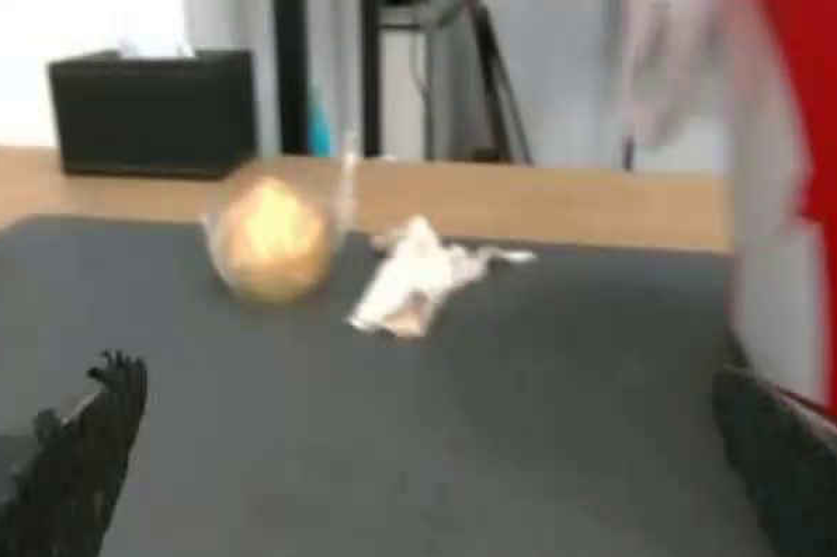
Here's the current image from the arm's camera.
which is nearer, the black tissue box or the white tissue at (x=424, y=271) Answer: The white tissue is closer.
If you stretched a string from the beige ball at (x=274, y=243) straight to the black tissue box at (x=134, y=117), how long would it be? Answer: 0.387 metres or so.
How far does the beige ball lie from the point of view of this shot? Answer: Its depth is about 0.471 metres.
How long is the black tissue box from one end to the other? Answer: close to 0.224 metres
